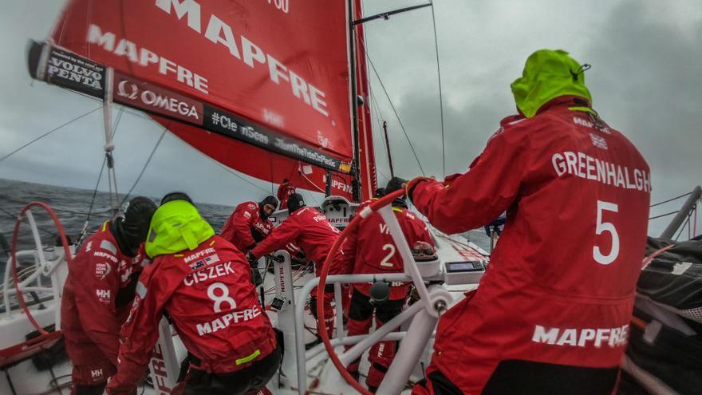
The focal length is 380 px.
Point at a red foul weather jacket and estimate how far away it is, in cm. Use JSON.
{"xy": [96, 298], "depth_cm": 187.9}
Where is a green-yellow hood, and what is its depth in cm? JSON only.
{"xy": [548, 80], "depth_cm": 118.7}
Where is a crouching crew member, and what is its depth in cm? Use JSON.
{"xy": [309, 241], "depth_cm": 304.4}
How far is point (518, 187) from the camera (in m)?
1.089
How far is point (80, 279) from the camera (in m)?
1.893
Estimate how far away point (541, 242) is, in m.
1.032
